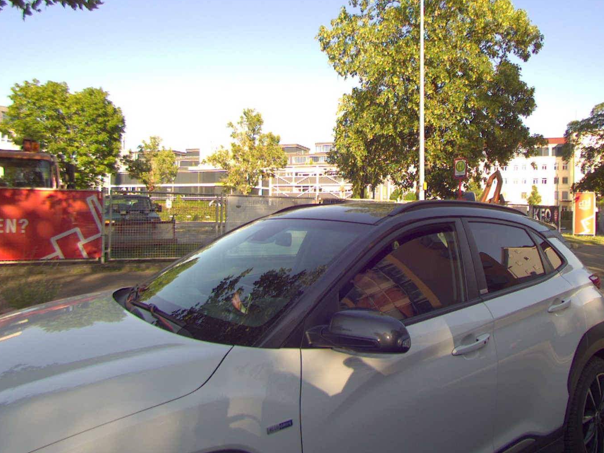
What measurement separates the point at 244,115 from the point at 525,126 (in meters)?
19.9

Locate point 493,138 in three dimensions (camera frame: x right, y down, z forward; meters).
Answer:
(7.59, -3.35, 17.21)

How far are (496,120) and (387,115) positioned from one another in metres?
4.95

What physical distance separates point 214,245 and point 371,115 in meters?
14.3

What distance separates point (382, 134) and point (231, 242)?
54.8 feet

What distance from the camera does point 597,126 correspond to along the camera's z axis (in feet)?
122

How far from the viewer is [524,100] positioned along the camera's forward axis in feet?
48.7

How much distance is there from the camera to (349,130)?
17.1 m

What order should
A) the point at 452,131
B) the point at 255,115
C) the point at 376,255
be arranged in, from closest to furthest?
the point at 376,255, the point at 452,131, the point at 255,115

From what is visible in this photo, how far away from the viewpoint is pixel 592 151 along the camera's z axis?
3778cm

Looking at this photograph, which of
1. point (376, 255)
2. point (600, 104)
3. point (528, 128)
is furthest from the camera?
point (600, 104)

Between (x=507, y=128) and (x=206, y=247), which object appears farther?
(x=507, y=128)

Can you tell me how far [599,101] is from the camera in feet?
125

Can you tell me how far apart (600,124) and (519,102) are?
29.7 m

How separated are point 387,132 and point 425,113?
6.58 feet

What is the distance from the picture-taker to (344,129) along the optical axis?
1868 cm

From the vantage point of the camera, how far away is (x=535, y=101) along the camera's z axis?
14.7 m

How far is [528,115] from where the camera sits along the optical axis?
1482 centimetres

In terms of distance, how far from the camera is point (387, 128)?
15881mm

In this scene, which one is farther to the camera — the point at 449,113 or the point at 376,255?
the point at 449,113

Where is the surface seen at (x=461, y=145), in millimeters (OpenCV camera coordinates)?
(5369, -2617, 14684)

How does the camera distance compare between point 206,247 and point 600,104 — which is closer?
point 206,247

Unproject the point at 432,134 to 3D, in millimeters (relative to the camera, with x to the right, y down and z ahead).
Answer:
(5317, -3608, 17775)
